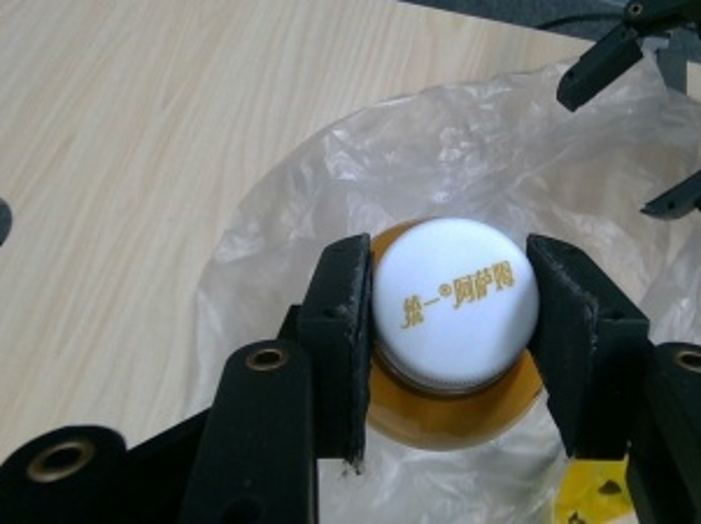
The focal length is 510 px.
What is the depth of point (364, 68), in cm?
36.5
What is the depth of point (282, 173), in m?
0.30
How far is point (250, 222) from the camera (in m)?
0.30
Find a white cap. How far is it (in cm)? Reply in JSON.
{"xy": [455, 306], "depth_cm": 9.0}
